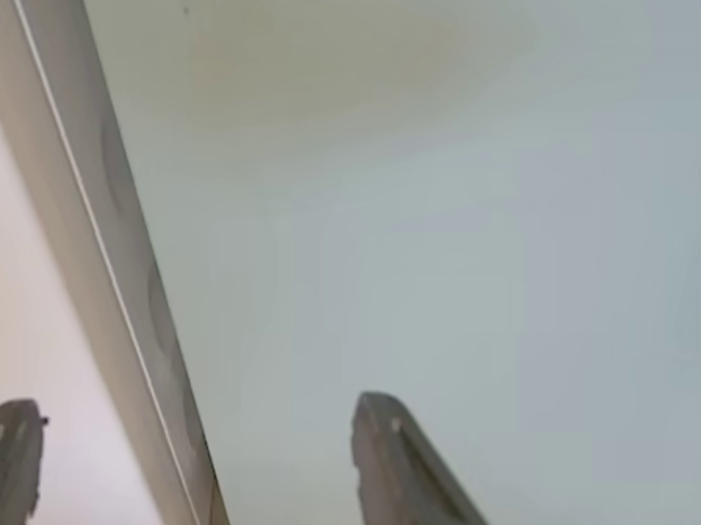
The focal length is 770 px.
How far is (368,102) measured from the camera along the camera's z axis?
0.26 m

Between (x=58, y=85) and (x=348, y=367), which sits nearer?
(x=58, y=85)

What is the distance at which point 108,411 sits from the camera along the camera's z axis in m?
0.34

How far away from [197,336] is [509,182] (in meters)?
0.14

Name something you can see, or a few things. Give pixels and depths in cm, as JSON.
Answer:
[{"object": "pale green cabinet", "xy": [598, 124], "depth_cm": 27.9}]

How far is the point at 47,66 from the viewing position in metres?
0.24

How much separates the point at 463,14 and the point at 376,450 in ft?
0.61

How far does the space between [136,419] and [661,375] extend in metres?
0.24

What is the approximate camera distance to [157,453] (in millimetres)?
387

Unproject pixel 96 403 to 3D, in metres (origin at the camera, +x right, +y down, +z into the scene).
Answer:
(-0.116, 0.066, 0.337)

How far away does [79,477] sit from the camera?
37.4cm

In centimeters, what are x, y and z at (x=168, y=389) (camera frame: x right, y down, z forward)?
(-9.0, 6.4, 36.8)

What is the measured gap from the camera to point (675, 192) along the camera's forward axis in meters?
0.30

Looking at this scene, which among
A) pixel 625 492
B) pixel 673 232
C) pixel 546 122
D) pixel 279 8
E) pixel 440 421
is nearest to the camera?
pixel 279 8

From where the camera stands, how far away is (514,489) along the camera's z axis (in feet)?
1.37

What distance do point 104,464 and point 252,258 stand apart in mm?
151

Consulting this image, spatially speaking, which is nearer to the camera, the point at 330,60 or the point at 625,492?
the point at 330,60

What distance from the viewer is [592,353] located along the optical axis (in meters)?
0.35
